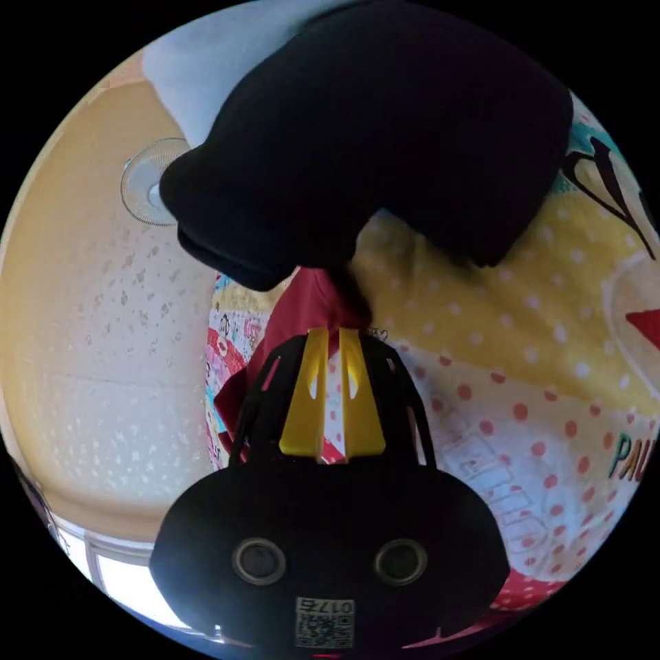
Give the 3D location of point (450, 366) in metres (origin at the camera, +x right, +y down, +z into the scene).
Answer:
(0.067, 0.016, 0.093)

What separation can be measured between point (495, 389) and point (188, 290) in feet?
4.25

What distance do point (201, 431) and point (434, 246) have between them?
61.14 inches

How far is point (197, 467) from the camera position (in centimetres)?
105.2

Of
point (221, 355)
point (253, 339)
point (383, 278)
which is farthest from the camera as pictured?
point (221, 355)

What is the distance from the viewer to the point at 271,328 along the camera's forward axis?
233 millimetres

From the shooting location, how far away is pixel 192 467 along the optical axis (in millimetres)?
1030

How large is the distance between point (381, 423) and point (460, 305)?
78 mm

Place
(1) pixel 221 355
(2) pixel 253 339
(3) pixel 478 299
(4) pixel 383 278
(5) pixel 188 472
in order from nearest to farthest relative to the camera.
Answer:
1. (3) pixel 478 299
2. (4) pixel 383 278
3. (2) pixel 253 339
4. (1) pixel 221 355
5. (5) pixel 188 472

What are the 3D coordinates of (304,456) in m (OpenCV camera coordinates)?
(-0.008, 0.041, 0.058)

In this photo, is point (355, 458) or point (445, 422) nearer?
point (355, 458)

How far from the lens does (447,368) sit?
94 millimetres

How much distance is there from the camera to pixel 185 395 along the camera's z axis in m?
1.00

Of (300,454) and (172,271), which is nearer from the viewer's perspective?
(300,454)

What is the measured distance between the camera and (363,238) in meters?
0.16

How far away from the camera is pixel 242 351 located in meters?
0.42

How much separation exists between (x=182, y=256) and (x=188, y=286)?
0.595 ft

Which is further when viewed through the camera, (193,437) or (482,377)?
(193,437)

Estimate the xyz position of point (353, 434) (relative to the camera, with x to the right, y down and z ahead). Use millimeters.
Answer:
(9, 35, 64)

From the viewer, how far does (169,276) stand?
846mm

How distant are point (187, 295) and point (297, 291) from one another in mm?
1115

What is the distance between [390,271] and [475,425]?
0.11m

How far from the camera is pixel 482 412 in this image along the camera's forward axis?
0.242ft
